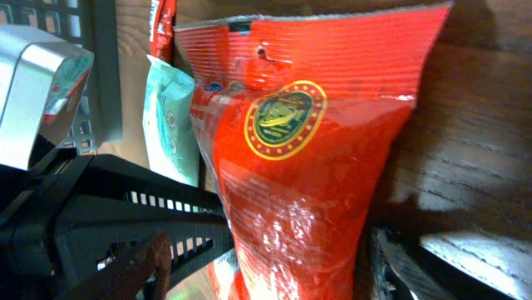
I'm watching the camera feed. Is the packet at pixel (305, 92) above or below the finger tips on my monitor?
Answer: In the image, the packet at pixel (305, 92) is above the finger tips.
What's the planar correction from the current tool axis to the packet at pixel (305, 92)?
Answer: The gripper should go 1.5 centimeters right and 4.9 centimeters up.
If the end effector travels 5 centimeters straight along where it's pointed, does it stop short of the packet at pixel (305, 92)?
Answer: no
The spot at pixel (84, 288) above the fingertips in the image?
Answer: No.
